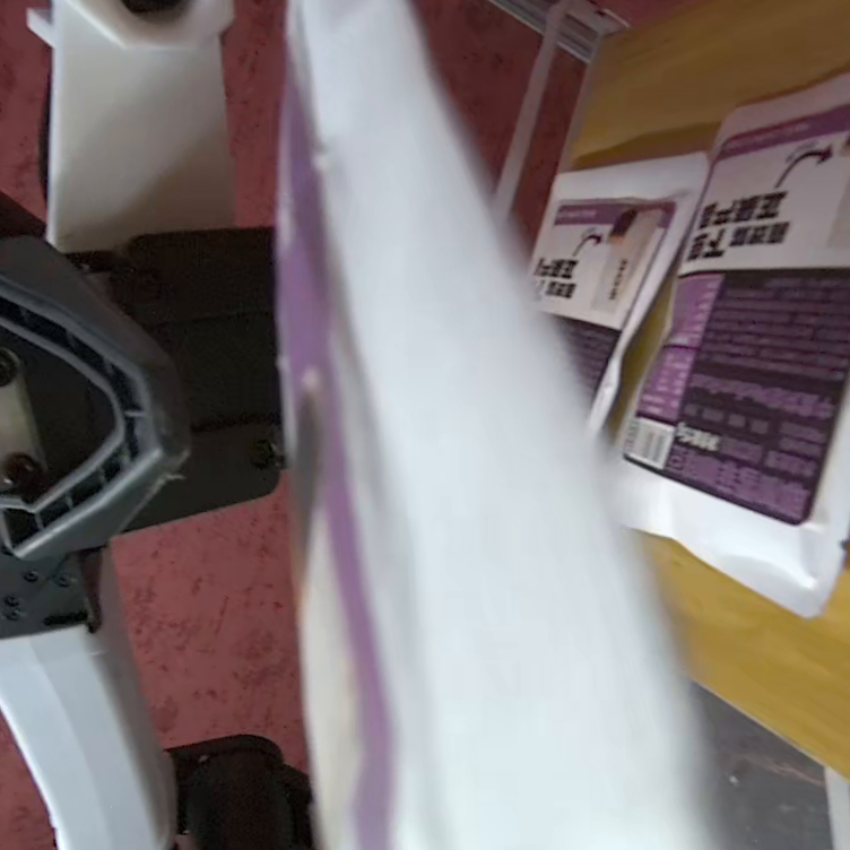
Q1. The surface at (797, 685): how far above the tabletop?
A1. 0.0 centimetres

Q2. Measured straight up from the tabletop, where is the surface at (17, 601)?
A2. 16.9 centimetres

